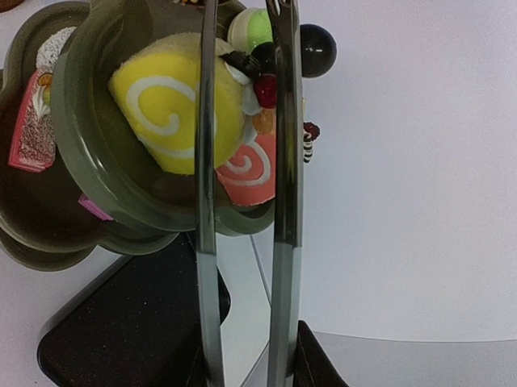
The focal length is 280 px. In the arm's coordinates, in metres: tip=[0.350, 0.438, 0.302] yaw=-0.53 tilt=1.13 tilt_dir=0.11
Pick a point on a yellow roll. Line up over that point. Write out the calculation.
Yellow roll: at (166, 109)
Spot straight below the gripper: (30, 257)
Gap right in the picture ≈ -0.021 m (as if seen from straight overhead; perspective puts the point's pixel right of the landing spot)
Gap up in the picture ≈ 0.083 m
Picture right, in the arm's axes = (cos(yaw), sin(yaw)) = (cos(-0.53), sin(-0.53)) = (0.863, -0.506)
Picture up, in the arm's axes = (-sin(yaw), cos(yaw)) = (0.506, 0.863)
Move = gap right * picture right + gap up * picture up = -0.021 * (0.863, -0.506) + 0.083 * (0.506, 0.863) = (0.024, 0.082) m
Goal = tip + move = (0.350, 0.438) + (0.024, 0.082) = (0.374, 0.520) m
Distance to move = sqrt(0.024^2 + 0.082^2) = 0.085 m
Lined up already (within 0.02 m)? 0.085 >= 0.02, so no
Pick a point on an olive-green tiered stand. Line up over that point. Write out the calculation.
Olive-green tiered stand: at (89, 153)
Spot straight below the gripper: (30, 257)
Gap right in the picture ≈ -0.043 m (as if seen from straight overhead; perspective puts the point's pixel right of the landing spot)
Gap up in the picture ≈ 0.064 m
Picture right, in the arm's axes = (cos(yaw), sin(yaw)) = (cos(-0.53), sin(-0.53)) = (0.863, -0.506)
Picture up, in the arm's axes = (-sin(yaw), cos(yaw)) = (0.506, 0.863)
Move = gap right * picture right + gap up * picture up = -0.043 * (0.863, -0.506) + 0.064 * (0.506, 0.863) = (-0.005, 0.077) m
Goal = tip + move = (0.350, 0.438) + (-0.005, 0.077) = (0.345, 0.515) m
Distance to move = sqrt((-0.005)^2 + 0.077^2) = 0.077 m
Lined up already (within 0.02 m)? 0.077 >= 0.02, so no
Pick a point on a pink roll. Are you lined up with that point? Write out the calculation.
Pink roll: at (246, 165)
Spot straight below the gripper: (30, 257)
Gap right in the picture ≈ 0.041 m
Gap up in the picture ≈ 0.073 m
Picture right, in the arm's axes = (cos(yaw), sin(yaw)) = (cos(-0.53), sin(-0.53)) = (0.863, -0.506)
Picture up, in the arm's axes = (-sin(yaw), cos(yaw)) = (0.506, 0.863)
Move = gap right * picture right + gap up * picture up = 0.041 * (0.863, -0.506) + 0.073 * (0.506, 0.863) = (0.072, 0.042) m
Goal = tip + move = (0.350, 0.438) + (0.072, 0.042) = (0.422, 0.480) m
Distance to move = sqrt(0.072^2 + 0.042^2) = 0.083 m
Lined up (within 0.02 m)? 0.083 >= 0.02, so no
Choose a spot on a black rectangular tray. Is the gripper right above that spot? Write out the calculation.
Black rectangular tray: at (129, 322)
Spot straight below the gripper: (30, 257)
Gap right in the picture ≈ 0.149 m
Gap up in the picture ≈ -0.110 m
Picture right, in the arm's axes = (cos(yaw), sin(yaw)) = (cos(-0.53), sin(-0.53)) = (0.863, -0.506)
Picture up, in the arm's axes = (-sin(yaw), cos(yaw)) = (0.506, 0.863)
Move = gap right * picture right + gap up * picture up = 0.149 * (0.863, -0.506) + (-0.110) * (0.506, 0.863) = (0.073, -0.170) m
Goal = tip + move = (0.350, 0.438) + (0.073, -0.170) = (0.423, 0.268) m
Distance to move = sqrt(0.073^2 + (-0.170)^2) = 0.185 m
Lined up (within 0.02 m)? 0.185 >= 0.02, so no
